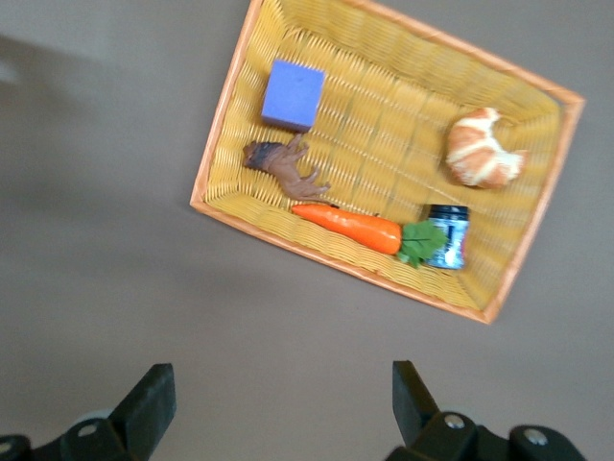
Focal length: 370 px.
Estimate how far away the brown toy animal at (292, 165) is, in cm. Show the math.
Physical span ≈ 5.9 cm
Opposite edges: (279, 184), (307, 145)
Span in pixels = sqrt((307 - 279)^2 + (184 - 145)^2) = 48 px
Depth = focal length * physical span / span in pixels = 370 * 5.9 / 48 = 45.5 cm
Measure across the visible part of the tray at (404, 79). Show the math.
Physical span ≈ 39.6 cm
Opposite edges: (224, 84), (544, 210)
Span in pixels = sqrt((544 - 224)^2 + (210 - 84)^2) = 344 px
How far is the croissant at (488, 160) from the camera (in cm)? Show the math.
Physical span ≈ 9.7 cm
Opposite edges: (458, 120), (506, 184)
Span in pixels = sqrt((506 - 458)^2 + (184 - 120)^2) = 80 px
Depth = focal length * physical span / span in pixels = 370 * 9.7 / 80 = 44.9 cm
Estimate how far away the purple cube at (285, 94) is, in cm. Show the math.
Physical span ≈ 5.7 cm
Opposite edges: (267, 90), (317, 103)
Span in pixels = sqrt((317 - 267)^2 + (103 - 90)^2) = 52 px
Depth = focal length * physical span / span in pixels = 370 * 5.7 / 52 = 40.6 cm
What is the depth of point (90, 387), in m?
0.50
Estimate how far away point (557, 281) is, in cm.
51.0
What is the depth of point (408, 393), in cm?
12.3
